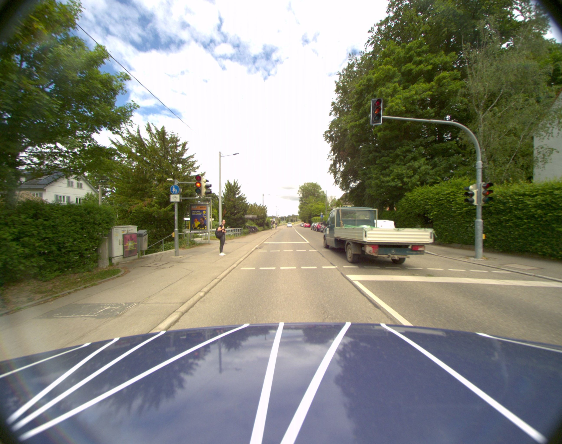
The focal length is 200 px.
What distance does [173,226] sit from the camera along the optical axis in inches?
491

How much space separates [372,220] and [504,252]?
6255 millimetres

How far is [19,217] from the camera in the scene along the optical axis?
460 centimetres

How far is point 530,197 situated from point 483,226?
2.25 meters

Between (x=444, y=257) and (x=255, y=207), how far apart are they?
37189mm

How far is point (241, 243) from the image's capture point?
15.2 m

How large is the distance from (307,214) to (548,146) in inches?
2642

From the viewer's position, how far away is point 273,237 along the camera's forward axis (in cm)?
2145

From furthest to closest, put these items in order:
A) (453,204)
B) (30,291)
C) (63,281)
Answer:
1. (453,204)
2. (63,281)
3. (30,291)

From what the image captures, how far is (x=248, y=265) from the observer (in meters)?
7.77

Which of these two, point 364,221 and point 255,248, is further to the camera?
point 255,248

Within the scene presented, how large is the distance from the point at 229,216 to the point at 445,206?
1942 centimetres

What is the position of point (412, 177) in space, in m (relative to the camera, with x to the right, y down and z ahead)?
(10.39, -3.75, 15.70)

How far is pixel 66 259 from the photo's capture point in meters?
5.53

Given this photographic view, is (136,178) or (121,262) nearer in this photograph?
(121,262)

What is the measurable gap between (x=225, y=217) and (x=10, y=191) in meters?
19.4

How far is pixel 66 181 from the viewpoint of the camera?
5.95m

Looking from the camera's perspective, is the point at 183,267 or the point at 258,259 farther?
the point at 258,259

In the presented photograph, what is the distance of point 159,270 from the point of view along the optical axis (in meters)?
6.88

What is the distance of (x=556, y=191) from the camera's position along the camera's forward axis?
7.00 metres

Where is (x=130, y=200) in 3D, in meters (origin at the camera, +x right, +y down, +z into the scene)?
(-8.60, -1.32, 11.20)

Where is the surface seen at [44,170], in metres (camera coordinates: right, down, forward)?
(-6.46, -1.46, 5.37)

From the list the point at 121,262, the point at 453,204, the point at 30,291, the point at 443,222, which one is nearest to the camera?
the point at 30,291
